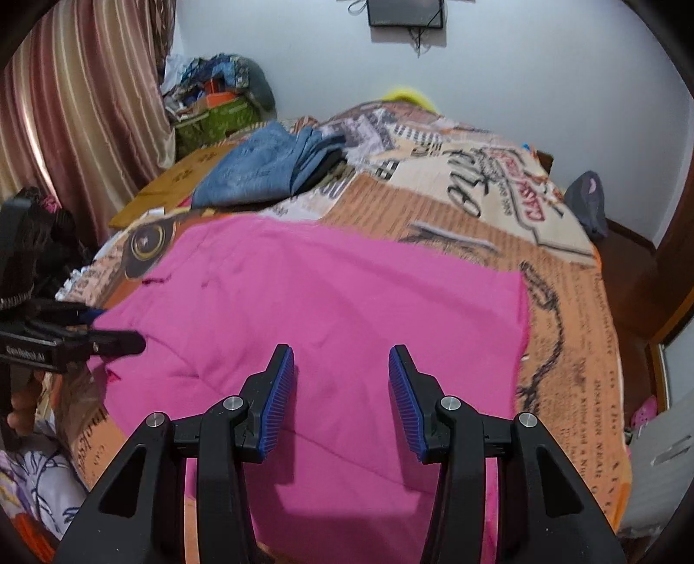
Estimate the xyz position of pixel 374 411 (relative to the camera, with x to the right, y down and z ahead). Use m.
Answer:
(0.018, 0.061, 0.123)

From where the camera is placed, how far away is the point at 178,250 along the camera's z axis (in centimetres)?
21.9

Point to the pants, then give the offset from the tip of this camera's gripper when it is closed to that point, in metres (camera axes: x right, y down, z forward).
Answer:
(325, 313), offset (-0.009, -0.022, 0.022)

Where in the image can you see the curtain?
(78, 109)

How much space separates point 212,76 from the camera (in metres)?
1.157

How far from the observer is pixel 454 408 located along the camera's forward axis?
0.235 feet

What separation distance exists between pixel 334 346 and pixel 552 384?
20.5 cm

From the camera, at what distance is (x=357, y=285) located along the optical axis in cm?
16.7

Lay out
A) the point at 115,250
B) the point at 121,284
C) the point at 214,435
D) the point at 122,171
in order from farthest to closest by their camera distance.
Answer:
the point at 122,171
the point at 115,250
the point at 121,284
the point at 214,435

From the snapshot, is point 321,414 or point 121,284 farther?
point 121,284

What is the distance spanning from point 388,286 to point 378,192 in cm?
23.5

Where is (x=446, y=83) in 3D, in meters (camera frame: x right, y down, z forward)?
(0.592, -1.129, 1.066)

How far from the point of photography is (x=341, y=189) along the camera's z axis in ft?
1.159

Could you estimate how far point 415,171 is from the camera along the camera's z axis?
37.8cm

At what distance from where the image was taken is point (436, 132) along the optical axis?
0.587 metres

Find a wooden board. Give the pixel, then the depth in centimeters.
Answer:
(178,182), 69.8 centimeters

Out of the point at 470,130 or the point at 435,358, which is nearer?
the point at 435,358

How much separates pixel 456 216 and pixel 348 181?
0.158 meters

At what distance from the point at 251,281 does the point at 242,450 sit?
121mm

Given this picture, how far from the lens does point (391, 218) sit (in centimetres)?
32.8
